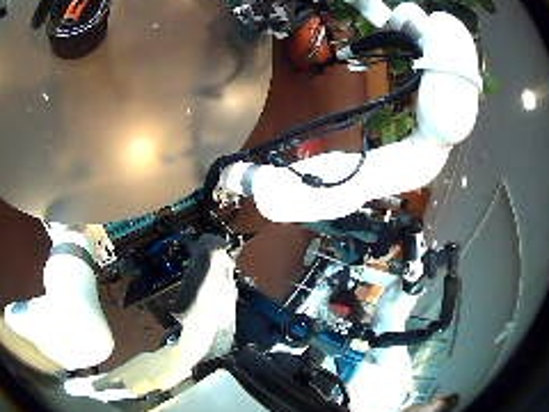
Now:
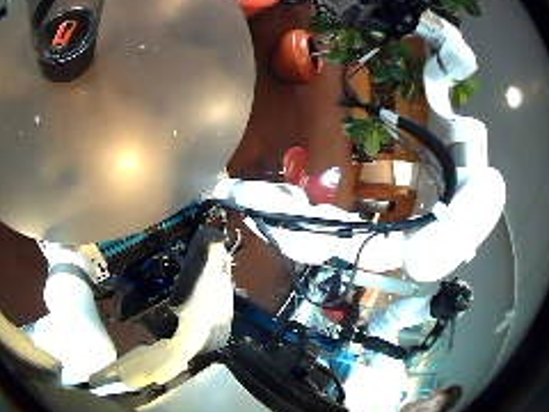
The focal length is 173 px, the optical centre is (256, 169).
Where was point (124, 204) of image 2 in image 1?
[134, 185]
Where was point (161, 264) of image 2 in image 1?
[170, 248]
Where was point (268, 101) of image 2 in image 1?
[284, 89]
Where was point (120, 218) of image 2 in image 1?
[128, 199]
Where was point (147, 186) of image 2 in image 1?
[159, 167]
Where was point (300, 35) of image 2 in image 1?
[318, 23]
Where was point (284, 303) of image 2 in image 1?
[292, 294]
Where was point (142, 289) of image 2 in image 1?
[150, 274]
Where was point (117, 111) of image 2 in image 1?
[129, 89]
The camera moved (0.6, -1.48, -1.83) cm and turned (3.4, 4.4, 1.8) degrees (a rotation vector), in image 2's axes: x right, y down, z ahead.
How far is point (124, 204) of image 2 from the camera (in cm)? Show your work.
Match in image 1: (134, 185)
Lens distortion: too large to triangulate
Depth ≈ 30.1 cm
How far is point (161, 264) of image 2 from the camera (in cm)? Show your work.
Match in image 1: (170, 248)
Lens distortion: too large to triangulate
Depth ≈ 38.8 cm
